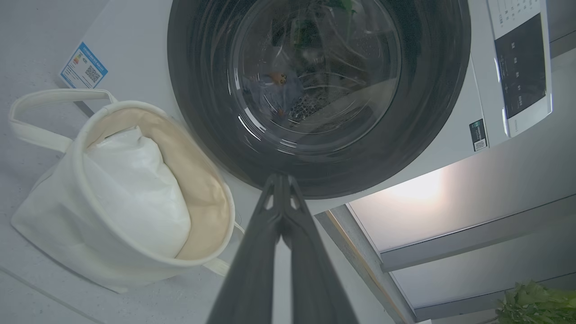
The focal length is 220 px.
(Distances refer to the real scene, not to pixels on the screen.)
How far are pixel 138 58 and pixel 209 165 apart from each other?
10.10 inches

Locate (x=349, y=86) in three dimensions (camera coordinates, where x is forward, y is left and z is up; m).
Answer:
(0.432, -0.125, 0.137)

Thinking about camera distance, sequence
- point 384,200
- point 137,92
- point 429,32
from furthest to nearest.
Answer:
point 384,200 > point 137,92 > point 429,32

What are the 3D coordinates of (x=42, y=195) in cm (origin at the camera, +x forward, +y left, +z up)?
(29.5, 34.4, -5.5)

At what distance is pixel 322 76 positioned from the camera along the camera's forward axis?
1.439 feet

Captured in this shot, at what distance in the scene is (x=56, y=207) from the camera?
0.935 ft

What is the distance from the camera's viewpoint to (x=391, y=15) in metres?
0.344

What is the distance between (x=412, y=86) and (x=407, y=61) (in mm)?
42

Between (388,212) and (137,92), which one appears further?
(388,212)

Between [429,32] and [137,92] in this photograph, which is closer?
[429,32]

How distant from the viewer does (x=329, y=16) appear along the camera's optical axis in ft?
1.239

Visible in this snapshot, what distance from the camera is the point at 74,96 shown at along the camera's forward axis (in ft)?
1.207

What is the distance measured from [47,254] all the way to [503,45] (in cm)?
82.9

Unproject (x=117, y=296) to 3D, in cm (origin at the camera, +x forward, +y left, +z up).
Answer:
(41.5, 33.0, -27.6)

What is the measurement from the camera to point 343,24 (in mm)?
379

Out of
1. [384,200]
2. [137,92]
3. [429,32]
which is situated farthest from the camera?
[384,200]

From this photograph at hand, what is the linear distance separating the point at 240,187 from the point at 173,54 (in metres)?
0.322

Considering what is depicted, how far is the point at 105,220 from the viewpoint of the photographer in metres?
0.267

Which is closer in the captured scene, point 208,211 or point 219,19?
point 219,19

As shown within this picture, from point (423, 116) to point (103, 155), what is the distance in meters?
0.600

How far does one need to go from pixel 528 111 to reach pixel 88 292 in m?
0.866

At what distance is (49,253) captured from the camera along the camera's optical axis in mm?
329

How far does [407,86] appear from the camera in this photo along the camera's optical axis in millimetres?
384
